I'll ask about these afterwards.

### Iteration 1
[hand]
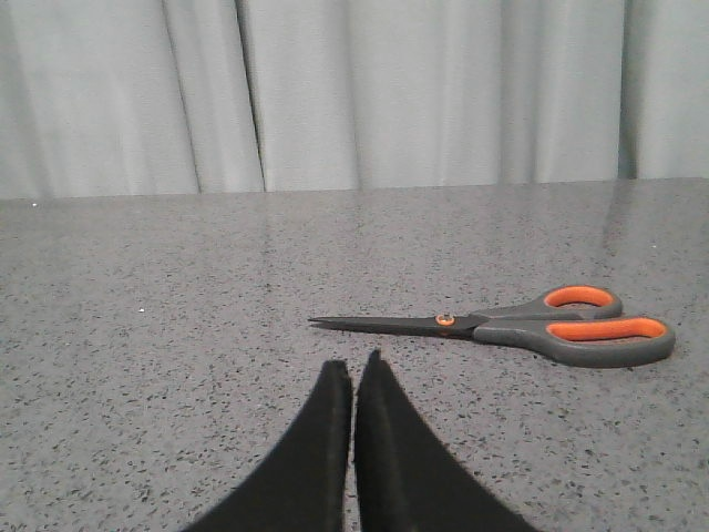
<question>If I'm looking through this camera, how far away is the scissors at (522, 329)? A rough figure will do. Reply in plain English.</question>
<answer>From the viewpoint of this photo, the scissors at (522, 329) are 304 millimetres away.</answer>
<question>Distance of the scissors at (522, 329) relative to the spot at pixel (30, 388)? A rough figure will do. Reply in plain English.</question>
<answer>The actual distance between the spot at pixel (30, 388) and the scissors at (522, 329) is close to 261 millimetres.</answer>
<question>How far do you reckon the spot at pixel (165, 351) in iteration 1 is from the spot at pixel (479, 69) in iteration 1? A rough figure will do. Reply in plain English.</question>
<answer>As the crow flies, the spot at pixel (165, 351) in iteration 1 to the spot at pixel (479, 69) in iteration 1 is 422 millimetres.</answer>
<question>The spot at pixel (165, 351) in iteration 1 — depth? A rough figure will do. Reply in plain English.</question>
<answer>The range from the camera to the spot at pixel (165, 351) in iteration 1 is 310 millimetres.</answer>

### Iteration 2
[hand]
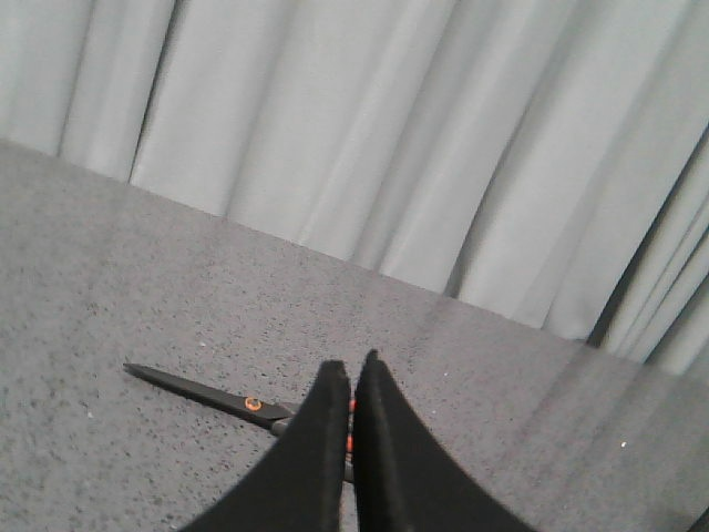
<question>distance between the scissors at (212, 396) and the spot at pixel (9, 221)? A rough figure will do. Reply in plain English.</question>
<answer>The distance separating the scissors at (212, 396) and the spot at pixel (9, 221) is roughly 230 millimetres.</answer>
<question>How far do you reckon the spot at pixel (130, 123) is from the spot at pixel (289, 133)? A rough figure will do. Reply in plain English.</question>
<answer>The segment joining the spot at pixel (130, 123) and the spot at pixel (289, 133) has a length of 168 millimetres.</answer>
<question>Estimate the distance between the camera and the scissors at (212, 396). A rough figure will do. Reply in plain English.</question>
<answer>The camera is separated from the scissors at (212, 396) by 339 millimetres.</answer>
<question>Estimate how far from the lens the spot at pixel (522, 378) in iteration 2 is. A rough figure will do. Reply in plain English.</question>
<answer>The spot at pixel (522, 378) in iteration 2 is at a depth of 575 millimetres.</answer>
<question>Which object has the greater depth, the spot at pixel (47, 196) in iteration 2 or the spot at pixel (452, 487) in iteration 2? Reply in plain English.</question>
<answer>Of the spot at pixel (47, 196) in iteration 2 and the spot at pixel (452, 487) in iteration 2, the one with the larger depth is the spot at pixel (47, 196) in iteration 2.</answer>

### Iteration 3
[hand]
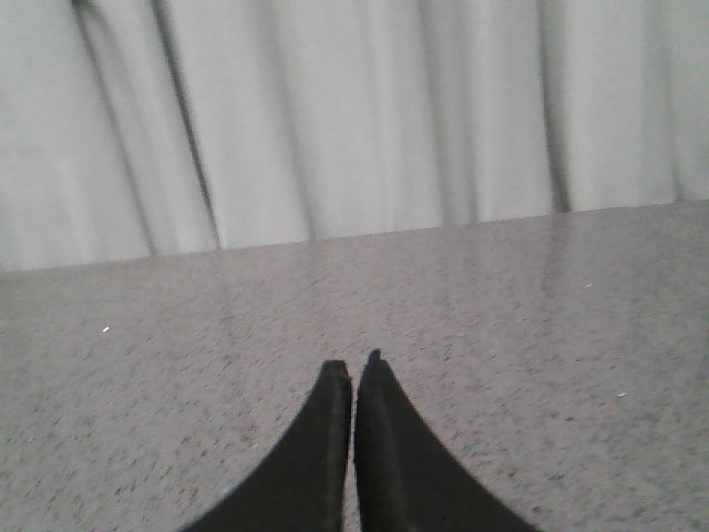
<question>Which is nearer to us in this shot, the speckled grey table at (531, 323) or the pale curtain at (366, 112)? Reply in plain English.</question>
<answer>For the speckled grey table at (531, 323) versus the pale curtain at (366, 112), closer to the camera is the speckled grey table.</answer>
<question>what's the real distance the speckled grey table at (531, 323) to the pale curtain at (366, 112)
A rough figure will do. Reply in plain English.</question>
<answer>The estimated distance from the pale curtain at (366, 112) to the speckled grey table at (531, 323) is 301 millimetres.</answer>
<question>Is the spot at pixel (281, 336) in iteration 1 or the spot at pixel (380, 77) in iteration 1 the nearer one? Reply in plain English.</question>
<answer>Between the spot at pixel (380, 77) in iteration 1 and the spot at pixel (281, 336) in iteration 1, the nearer to the camera turns out to be the spot at pixel (281, 336) in iteration 1.</answer>
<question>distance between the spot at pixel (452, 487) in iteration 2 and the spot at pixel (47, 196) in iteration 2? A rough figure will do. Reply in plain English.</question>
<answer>A straight line from the spot at pixel (452, 487) in iteration 2 to the spot at pixel (47, 196) in iteration 2 would be 512 millimetres long.</answer>
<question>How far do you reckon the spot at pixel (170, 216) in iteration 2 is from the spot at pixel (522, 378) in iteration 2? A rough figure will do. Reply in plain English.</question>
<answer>Going straight from the spot at pixel (170, 216) in iteration 2 to the spot at pixel (522, 378) in iteration 2 covers 402 millimetres.</answer>
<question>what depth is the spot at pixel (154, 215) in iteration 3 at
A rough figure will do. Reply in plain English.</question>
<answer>Along the camera's viewing axis, the spot at pixel (154, 215) in iteration 3 is 607 millimetres out.</answer>
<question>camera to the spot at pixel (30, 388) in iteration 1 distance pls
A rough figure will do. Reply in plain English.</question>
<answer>The estimated depth of the spot at pixel (30, 388) in iteration 1 from the camera is 282 millimetres.</answer>
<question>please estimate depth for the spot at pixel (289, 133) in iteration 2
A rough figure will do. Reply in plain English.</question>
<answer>The distance between the lens and the spot at pixel (289, 133) in iteration 2 is 628 millimetres.</answer>
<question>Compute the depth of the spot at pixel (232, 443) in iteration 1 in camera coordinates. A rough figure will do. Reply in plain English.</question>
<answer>The spot at pixel (232, 443) in iteration 1 lies at roughly 240 millimetres from the camera.</answer>
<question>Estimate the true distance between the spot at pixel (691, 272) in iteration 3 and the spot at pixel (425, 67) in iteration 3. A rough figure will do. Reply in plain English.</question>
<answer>The straight-line distance between the spot at pixel (691, 272) in iteration 3 and the spot at pixel (425, 67) in iteration 3 is 321 millimetres.</answer>
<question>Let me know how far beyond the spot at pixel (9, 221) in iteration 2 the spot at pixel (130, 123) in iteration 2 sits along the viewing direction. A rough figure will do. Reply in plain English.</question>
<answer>The extra depth of the spot at pixel (130, 123) in iteration 2 over the spot at pixel (9, 221) in iteration 2 is 136 millimetres.</answer>
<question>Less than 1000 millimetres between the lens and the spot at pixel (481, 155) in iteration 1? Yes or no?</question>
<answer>yes</answer>
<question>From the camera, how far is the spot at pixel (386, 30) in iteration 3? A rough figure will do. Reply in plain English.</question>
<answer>The spot at pixel (386, 30) in iteration 3 sits 555 millimetres from the camera.</answer>
